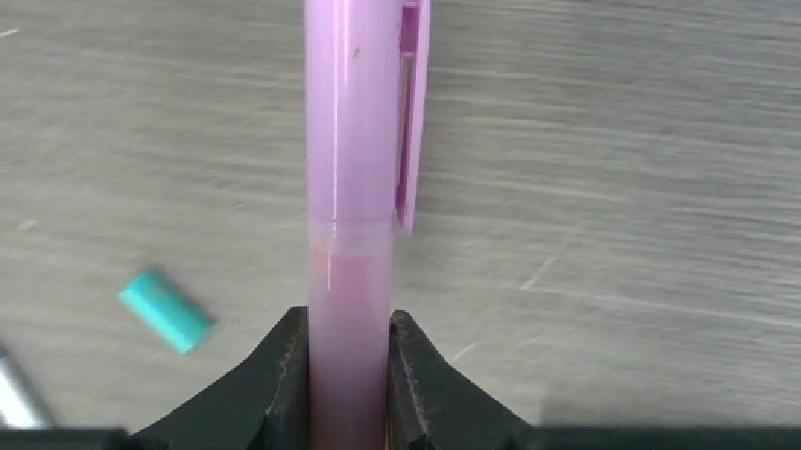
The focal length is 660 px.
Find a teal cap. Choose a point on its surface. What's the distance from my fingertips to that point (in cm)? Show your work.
Where the fingertips would meet: pixel (345, 325), depth ≈ 14.9 cm
Teal cap: pixel (154, 298), depth ≈ 21.8 cm
Ahead = object depth - fingertip depth = 21.8 - 14.9 = 6.9 cm
Right of the fingertips ≈ -6.5 cm
Down from the fingertips ≈ 0.0 cm
Distance = √(ahead² + right² + down²) = √(6.9² + (-6.5)² + 0.0²) = 9.5 cm
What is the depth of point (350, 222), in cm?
10.1
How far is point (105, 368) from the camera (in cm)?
23.3
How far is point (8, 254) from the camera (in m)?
0.228
